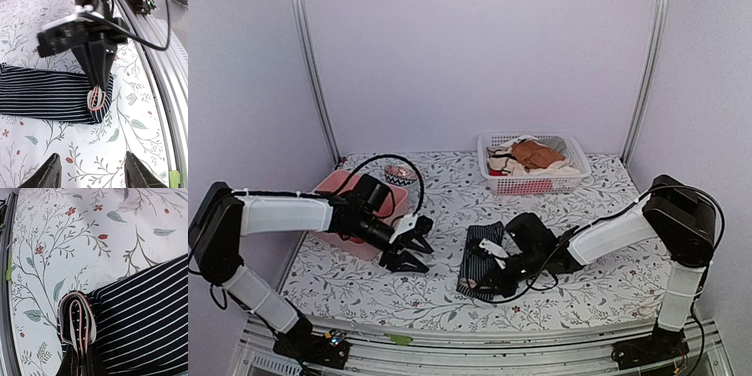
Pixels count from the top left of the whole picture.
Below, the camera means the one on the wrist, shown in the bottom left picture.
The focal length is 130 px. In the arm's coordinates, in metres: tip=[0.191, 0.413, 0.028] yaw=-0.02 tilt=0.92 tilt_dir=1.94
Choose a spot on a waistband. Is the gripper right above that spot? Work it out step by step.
Waistband: at (75, 317)
Going straight down, the gripper lands at: (82, 349)
Gap right in the picture ≈ 0.002 m
Gap up in the picture ≈ 0.024 m
Picture right, in the arm's axes = (cos(yaw), sin(yaw)) = (cos(-0.02), sin(-0.02)) = (1.000, -0.020)
Picture up, in the arm's axes = (-sin(yaw), cos(yaw)) = (0.020, 1.000)
Move = gap right × picture right + gap up × picture up = 0.002 × (1.000, -0.020) + 0.024 × (0.020, 1.000) = (0.002, 0.024) m
Goal = tip + move = (0.191, 0.413) + (0.002, 0.024) = (0.193, 0.437) m
Length of the move = √(0.002² + 0.024²) = 0.024 m
Lined up (within 0.02 m)? 0.024 ≥ 0.02, so no
